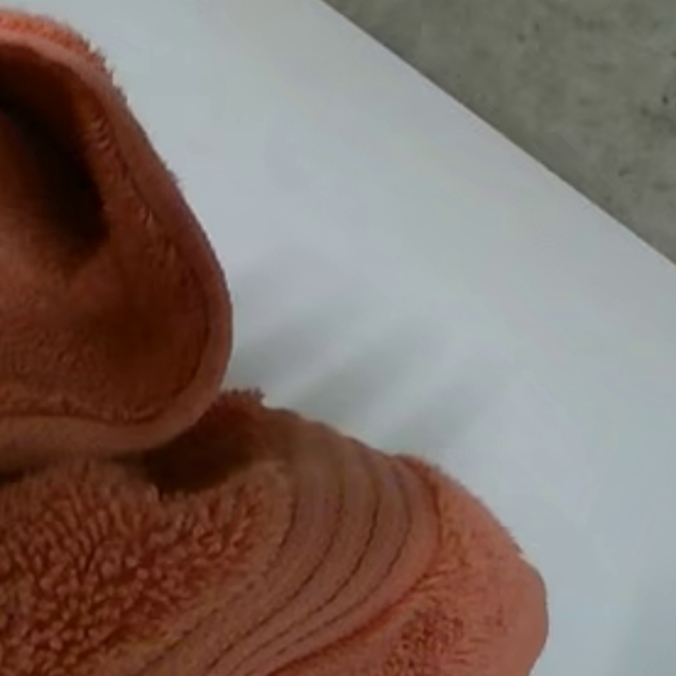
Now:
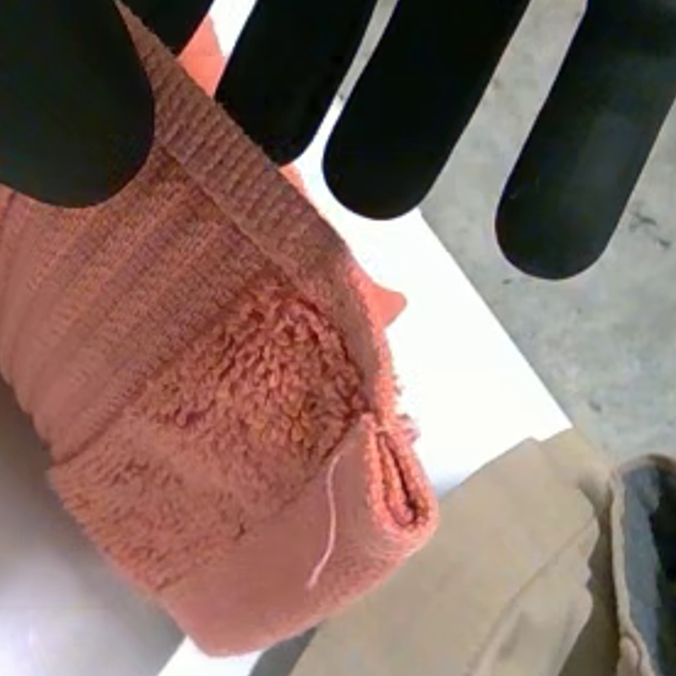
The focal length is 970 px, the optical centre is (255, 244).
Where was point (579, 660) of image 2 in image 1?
out of view
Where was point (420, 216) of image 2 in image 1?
out of view
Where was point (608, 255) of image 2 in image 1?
out of view
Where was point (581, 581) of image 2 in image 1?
out of view
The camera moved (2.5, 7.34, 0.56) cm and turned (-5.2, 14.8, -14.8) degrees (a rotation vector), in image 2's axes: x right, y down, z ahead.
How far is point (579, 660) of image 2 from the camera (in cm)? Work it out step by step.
In image 1: out of view, so can't triangulate
Depth ≈ 22.8 cm
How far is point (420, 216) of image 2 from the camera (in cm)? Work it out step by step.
In image 1: out of view, so can't triangulate
Depth ≈ 61.7 cm
